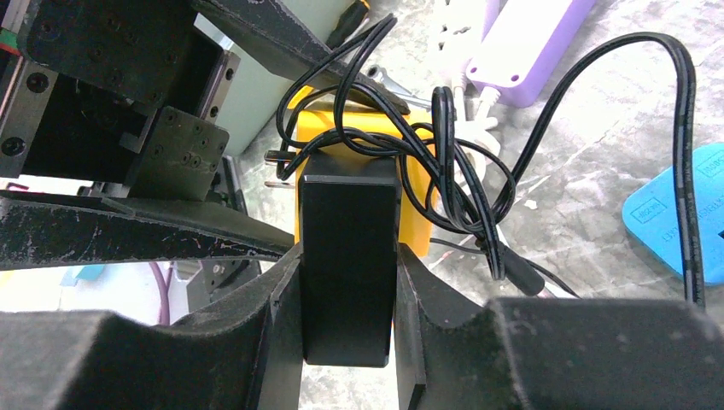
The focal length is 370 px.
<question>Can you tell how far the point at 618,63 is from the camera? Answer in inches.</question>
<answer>That's 9.9 in.</answer>
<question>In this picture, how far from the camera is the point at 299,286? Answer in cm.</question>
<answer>11.2 cm, roughly.</answer>
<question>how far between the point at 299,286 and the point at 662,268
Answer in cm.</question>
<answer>It's about 20.2 cm.</answer>
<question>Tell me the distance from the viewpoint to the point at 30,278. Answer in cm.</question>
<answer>Maybe 95.5 cm.</answer>
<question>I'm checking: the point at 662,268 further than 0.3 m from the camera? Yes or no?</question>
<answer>no</answer>
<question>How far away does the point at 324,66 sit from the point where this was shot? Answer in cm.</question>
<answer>The camera is 14.1 cm from the point at 324,66.</answer>
